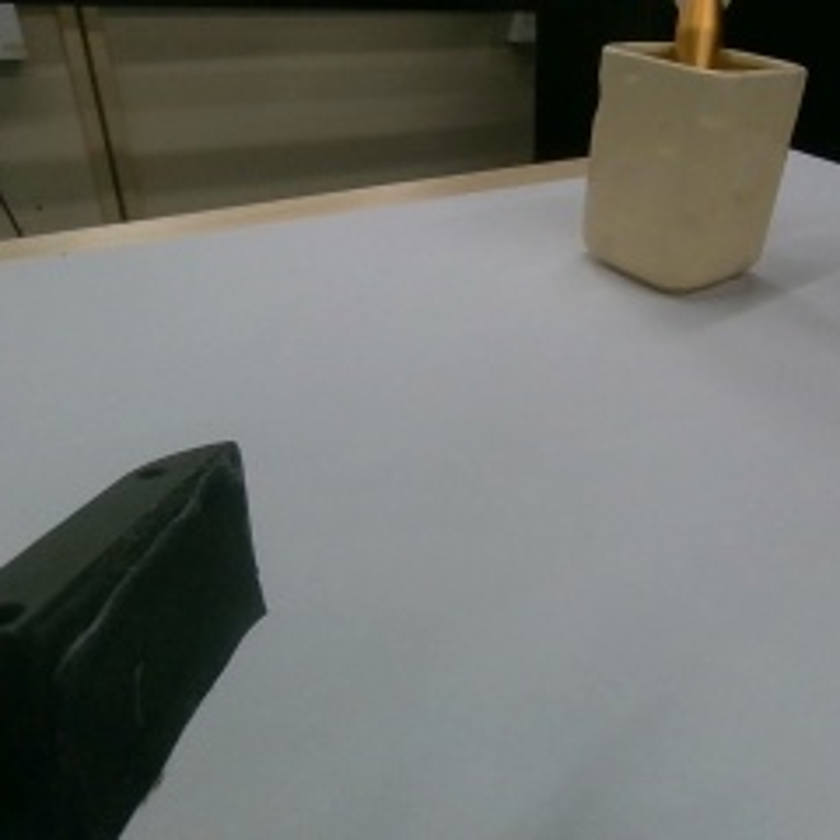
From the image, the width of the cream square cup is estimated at 96 millimeters.
